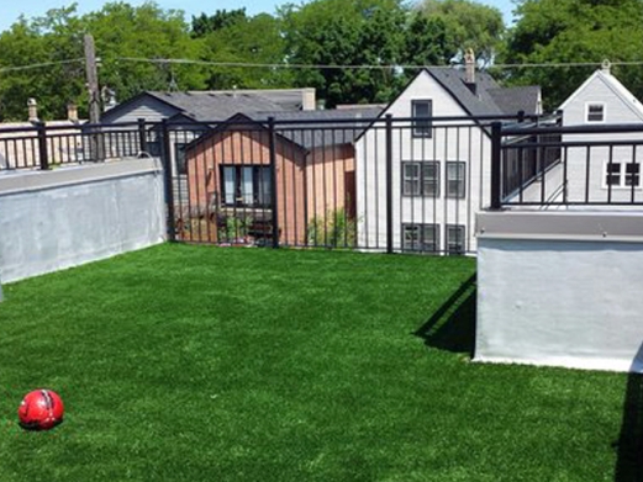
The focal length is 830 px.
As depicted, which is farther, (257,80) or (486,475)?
(257,80)

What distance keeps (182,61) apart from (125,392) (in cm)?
5270

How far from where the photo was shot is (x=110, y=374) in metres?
5.78

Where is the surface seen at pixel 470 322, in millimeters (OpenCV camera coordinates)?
(1221, 666, 6798)

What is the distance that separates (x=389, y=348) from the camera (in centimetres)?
613

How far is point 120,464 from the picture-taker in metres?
4.37

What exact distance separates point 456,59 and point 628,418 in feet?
199

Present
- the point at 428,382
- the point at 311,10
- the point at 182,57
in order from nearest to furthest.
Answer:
the point at 428,382 < the point at 182,57 < the point at 311,10

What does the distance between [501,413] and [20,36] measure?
57404 mm

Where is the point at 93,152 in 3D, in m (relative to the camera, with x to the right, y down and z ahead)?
(-3.06, -1.19, 11.16)

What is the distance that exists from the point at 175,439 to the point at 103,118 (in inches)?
1332

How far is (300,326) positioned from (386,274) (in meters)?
2.05

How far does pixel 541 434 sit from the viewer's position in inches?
178

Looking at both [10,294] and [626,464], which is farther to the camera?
[10,294]

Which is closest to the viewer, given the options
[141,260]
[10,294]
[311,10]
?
[10,294]

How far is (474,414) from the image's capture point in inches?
191

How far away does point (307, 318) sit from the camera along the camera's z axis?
6980 mm

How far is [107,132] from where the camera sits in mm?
10757

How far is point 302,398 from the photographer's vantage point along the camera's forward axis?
5.19 metres

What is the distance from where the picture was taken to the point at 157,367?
5891 mm

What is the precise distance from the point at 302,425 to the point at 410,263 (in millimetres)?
4533

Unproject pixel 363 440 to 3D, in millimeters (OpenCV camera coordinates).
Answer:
(231, 1103, 4563)

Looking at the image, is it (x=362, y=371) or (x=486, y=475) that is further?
(x=362, y=371)
